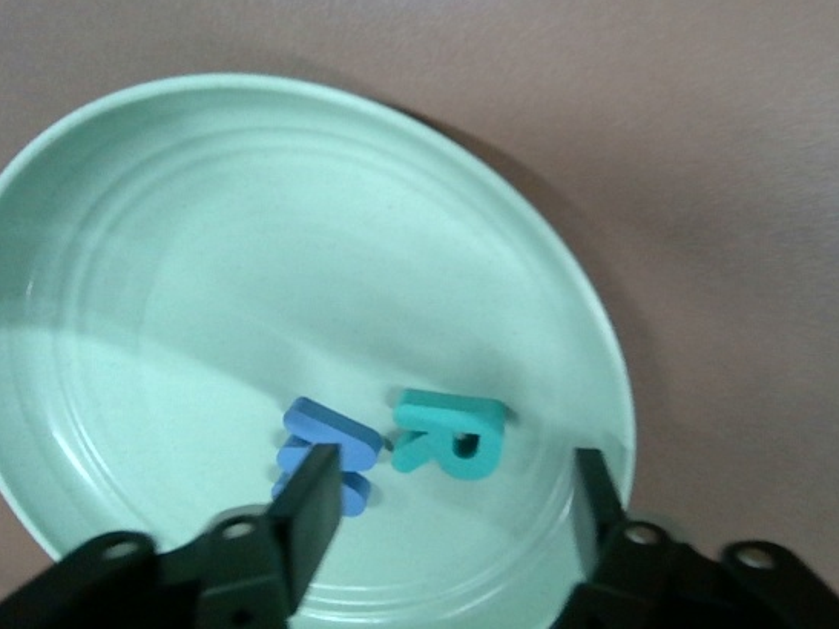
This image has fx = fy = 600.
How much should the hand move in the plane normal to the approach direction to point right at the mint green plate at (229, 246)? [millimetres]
left 69 millimetres, up 67 millimetres
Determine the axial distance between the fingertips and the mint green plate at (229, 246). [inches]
0.7 inches
